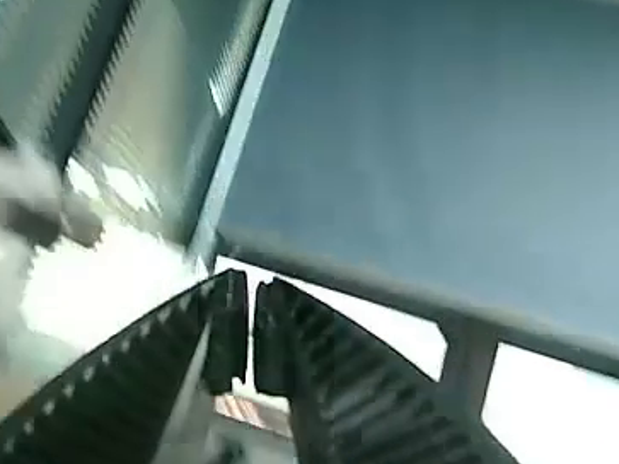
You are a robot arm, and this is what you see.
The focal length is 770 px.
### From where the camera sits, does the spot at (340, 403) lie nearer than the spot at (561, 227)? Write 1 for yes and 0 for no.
1

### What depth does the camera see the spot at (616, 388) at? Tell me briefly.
Approximately 2.32 m.

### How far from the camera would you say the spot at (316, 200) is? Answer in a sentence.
Its depth is about 2.17 m.

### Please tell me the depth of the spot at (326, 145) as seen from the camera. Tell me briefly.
About 2.19 m.

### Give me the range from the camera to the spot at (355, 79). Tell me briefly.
About 2.20 m.

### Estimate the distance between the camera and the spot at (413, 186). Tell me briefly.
Depth: 2.16 m.

